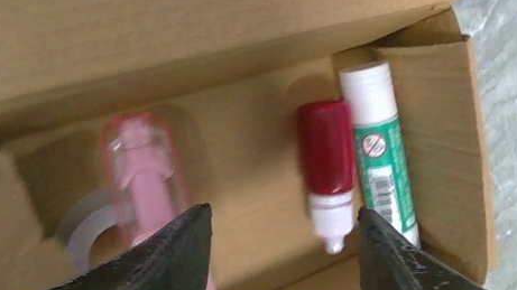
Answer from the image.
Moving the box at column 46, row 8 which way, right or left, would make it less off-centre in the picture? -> right
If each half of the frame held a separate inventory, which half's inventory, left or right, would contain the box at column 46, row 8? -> left
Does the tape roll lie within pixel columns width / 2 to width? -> no
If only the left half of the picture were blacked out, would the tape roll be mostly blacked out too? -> yes
